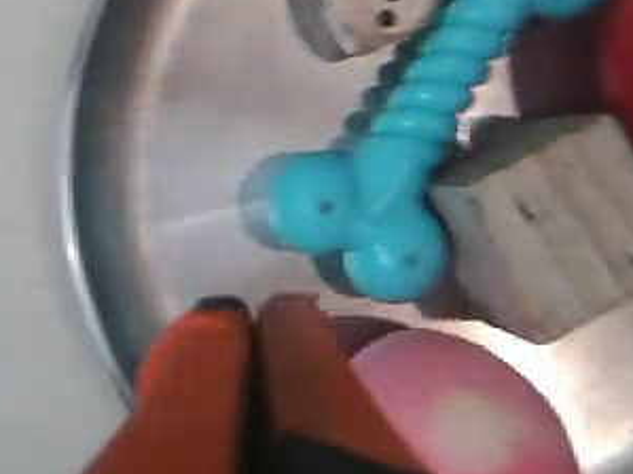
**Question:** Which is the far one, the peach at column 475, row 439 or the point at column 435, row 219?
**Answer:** point at column 435, row 219

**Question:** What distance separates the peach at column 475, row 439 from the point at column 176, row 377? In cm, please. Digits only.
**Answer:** 19.0

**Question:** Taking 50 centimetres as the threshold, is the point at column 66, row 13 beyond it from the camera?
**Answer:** Nope

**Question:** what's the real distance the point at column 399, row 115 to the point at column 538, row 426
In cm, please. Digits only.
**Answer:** 9.6

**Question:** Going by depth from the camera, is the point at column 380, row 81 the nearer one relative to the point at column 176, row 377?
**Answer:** Nope

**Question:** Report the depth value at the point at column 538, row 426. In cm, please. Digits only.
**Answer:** 29.0

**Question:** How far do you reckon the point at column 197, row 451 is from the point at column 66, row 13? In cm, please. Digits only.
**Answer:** 25.1

